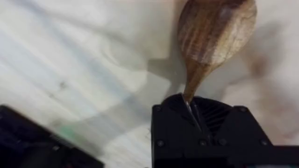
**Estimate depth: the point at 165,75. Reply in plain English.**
21.6 centimeters from the camera.

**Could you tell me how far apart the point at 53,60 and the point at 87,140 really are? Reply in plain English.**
Roughly 14.8 centimeters.

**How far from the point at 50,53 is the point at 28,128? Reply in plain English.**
Looks like 13.5 centimeters.

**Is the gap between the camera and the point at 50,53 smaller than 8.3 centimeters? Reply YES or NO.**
NO

